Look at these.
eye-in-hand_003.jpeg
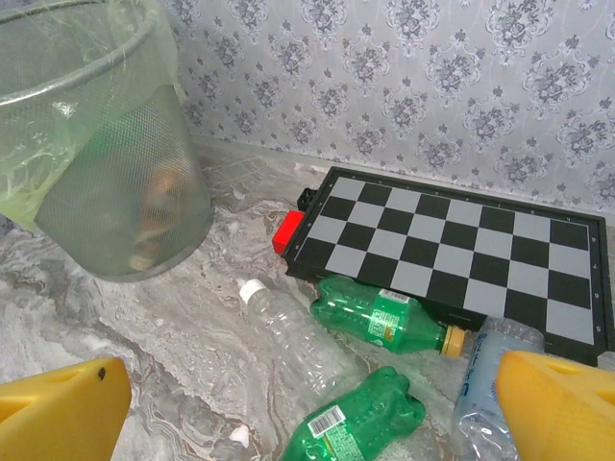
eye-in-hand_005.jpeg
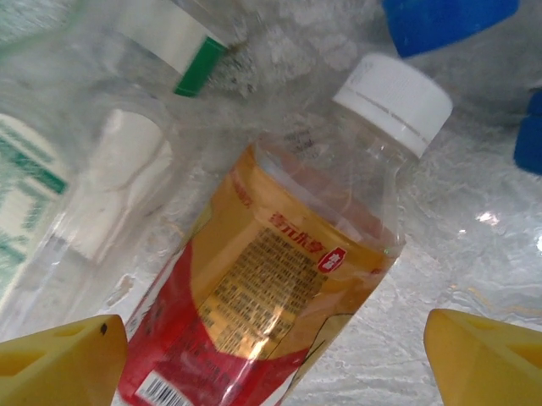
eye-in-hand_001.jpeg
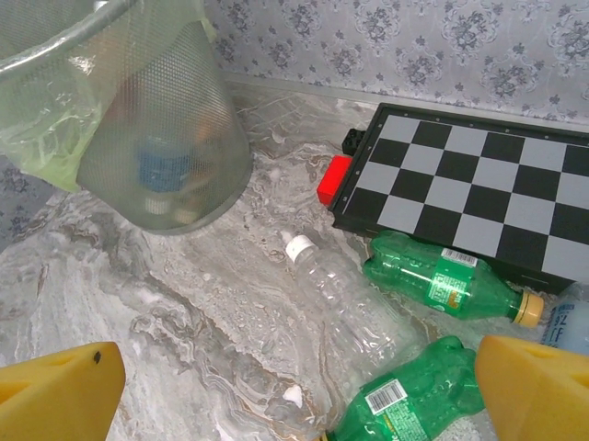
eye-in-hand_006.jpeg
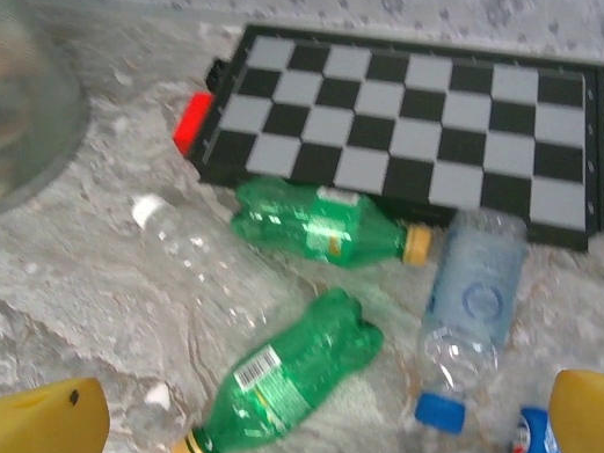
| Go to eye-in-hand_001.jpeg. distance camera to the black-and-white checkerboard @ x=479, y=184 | 388 millimeters |
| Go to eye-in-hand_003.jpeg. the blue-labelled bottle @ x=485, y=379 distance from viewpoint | 332 millimeters |
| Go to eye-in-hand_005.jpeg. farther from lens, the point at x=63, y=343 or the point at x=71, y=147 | the point at x=71, y=147 |
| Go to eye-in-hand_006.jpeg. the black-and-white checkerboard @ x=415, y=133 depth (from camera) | 394 millimeters |
